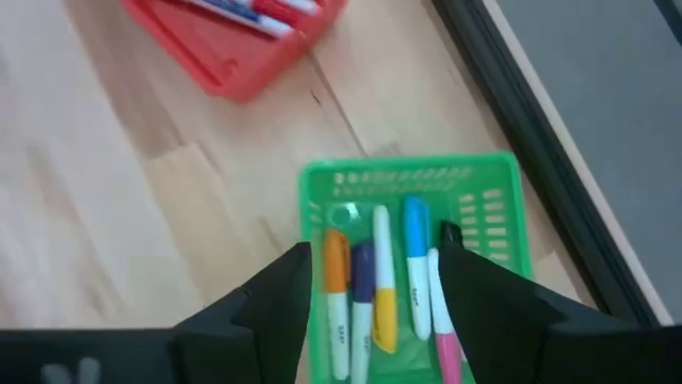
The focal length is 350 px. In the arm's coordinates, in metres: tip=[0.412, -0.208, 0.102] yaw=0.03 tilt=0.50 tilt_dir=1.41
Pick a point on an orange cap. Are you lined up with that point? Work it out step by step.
Orange cap: pixel (337, 249)
Going straight down, the gripper lands at: (342, 245)
Offset right in the picture ≈ -0.003 m
Offset up in the picture ≈ -0.002 m
Picture right, in the arm's axes = (cos(yaw), sin(yaw)) = (cos(0.03), sin(0.03)) = (1.000, 0.030)
Picture up, in the arm's axes = (-sin(yaw), cos(yaw)) = (-0.030, 1.000)
Move = offset right · picture right + offset up · picture up = -0.003 · (1.000, 0.030) + (-0.002) · (-0.030, 1.000) = (-0.003, -0.002) m
New position = tip + move = (0.412, -0.208) + (-0.003, -0.002) = (0.409, -0.210) m
Length of the move = √((-0.003)² + (-0.002)²) = 0.004 m
Lined up (within 0.02 m)? 0.004 < 0.02, so yes
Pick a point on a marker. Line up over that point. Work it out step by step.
Marker: pixel (416, 214)
Going straight down, the gripper lands at: (342, 245)
Offset right in the picture ≈ 0.046 m
Offset up in the picture ≈ 0.019 m
Picture right, in the arm's axes = (cos(yaw), sin(yaw)) = (cos(0.03), sin(0.03)) = (1.000, 0.030)
Picture up, in the arm's axes = (-sin(yaw), cos(yaw)) = (-0.030, 1.000)
Move = offset right · picture right + offset up · picture up = 0.046 · (1.000, 0.030) + 0.019 · (-0.030, 1.000) = (0.045, 0.020) m
New position = tip + move = (0.412, -0.208) + (0.045, 0.020) = (0.457, -0.188) m
Length of the move = √(0.045² + 0.020²) = 0.049 m
Lined up already (within 0.02 m)? 0.049 ≥ 0.02, so no
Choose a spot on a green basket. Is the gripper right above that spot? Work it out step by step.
Green basket: pixel (467, 186)
Going straight down, the gripper lands at: (342, 245)
Offset right in the picture ≈ 0.073 m
Offset up in the picture ≈ 0.035 m
Picture right, in the arm's axes = (cos(yaw), sin(yaw)) = (cos(0.03), sin(0.03)) = (1.000, 0.030)
Picture up, in the arm's axes = (-sin(yaw), cos(yaw)) = (-0.030, 1.000)
Move = offset right · picture right + offset up · picture up = 0.073 · (1.000, 0.030) + 0.035 · (-0.030, 1.000) = (0.072, 0.037) m
New position = tip + move = (0.412, -0.208) + (0.072, 0.037) = (0.484, -0.171) m
Length of the move = √(0.072² + 0.037²) = 0.081 m
Lined up (within 0.02 m)? 0.081 ≥ 0.02, so no
